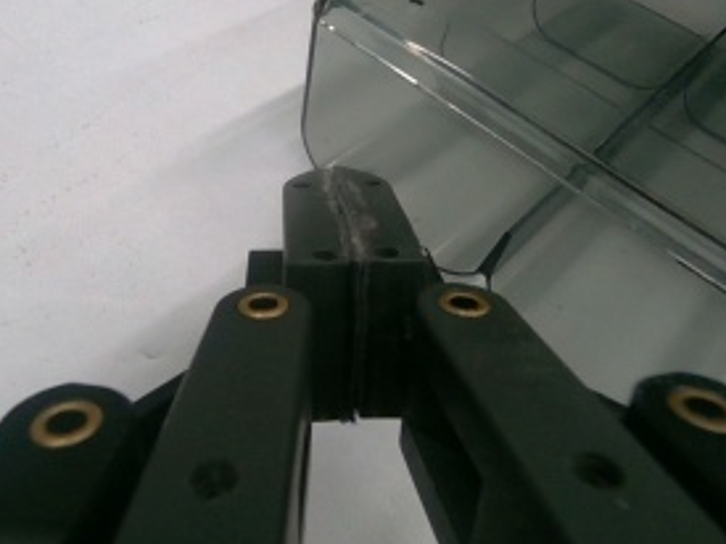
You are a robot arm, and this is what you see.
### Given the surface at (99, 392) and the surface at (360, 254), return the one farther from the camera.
the surface at (360, 254)

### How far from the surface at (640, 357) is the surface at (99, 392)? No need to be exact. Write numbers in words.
thirteen centimetres

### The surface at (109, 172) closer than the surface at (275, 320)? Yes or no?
no

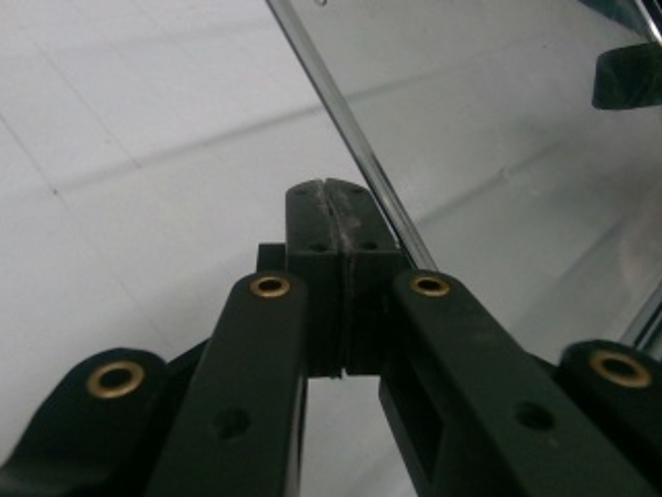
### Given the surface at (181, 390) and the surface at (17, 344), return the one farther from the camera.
the surface at (17, 344)

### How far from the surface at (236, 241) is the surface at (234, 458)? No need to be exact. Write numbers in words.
twelve centimetres

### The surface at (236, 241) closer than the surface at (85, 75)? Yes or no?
yes

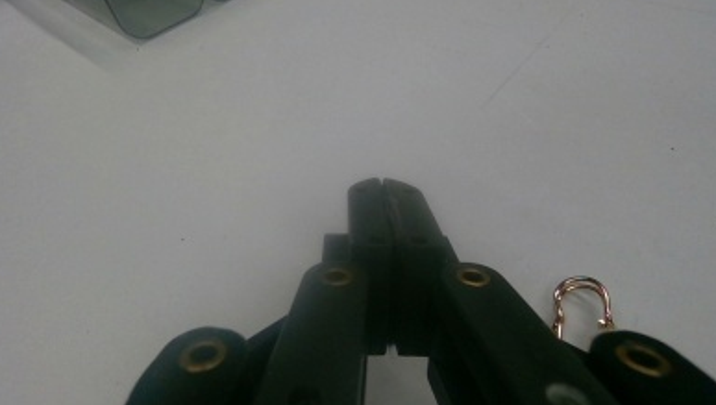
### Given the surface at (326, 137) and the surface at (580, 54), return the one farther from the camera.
the surface at (580, 54)

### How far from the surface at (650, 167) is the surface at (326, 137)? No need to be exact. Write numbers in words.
thirteen centimetres

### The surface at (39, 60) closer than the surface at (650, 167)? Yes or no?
no

